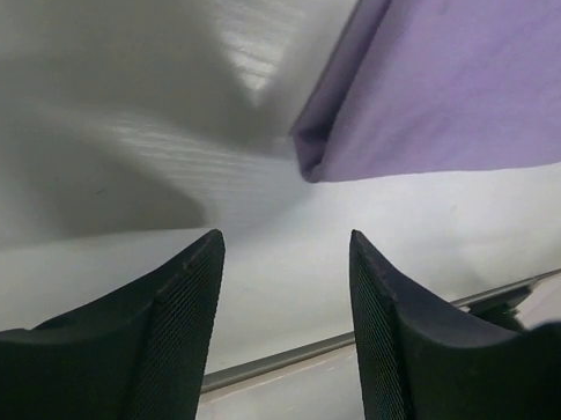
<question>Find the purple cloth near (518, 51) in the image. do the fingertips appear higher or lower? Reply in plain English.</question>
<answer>The fingertips are lower in the image.</answer>
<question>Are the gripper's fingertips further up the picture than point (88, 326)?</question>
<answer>Yes.</answer>
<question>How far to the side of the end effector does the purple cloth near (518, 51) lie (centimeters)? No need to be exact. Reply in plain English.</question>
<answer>Estimate: 9 cm to the right.</answer>
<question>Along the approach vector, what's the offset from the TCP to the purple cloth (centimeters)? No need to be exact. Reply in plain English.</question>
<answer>The purple cloth is 6 cm ahead.</answer>
